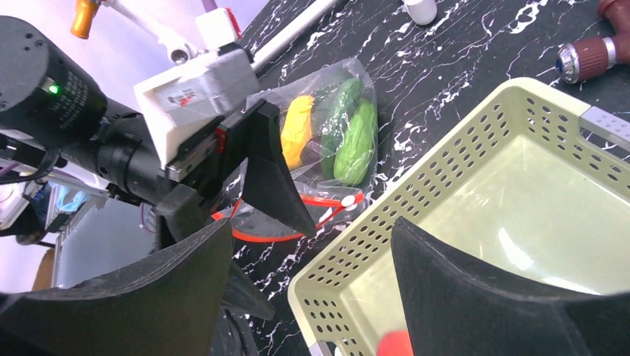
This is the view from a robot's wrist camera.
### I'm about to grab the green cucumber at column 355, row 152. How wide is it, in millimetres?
My estimate is 40 millimetres.

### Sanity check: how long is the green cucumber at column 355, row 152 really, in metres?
About 0.107 metres, I think.

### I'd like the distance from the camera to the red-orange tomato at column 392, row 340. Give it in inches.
About 12.6 inches.

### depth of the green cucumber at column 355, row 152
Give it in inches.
The green cucumber at column 355, row 152 sits about 15.8 inches away.

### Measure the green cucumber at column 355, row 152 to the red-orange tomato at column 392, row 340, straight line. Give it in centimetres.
The distance is about 21.3 centimetres.

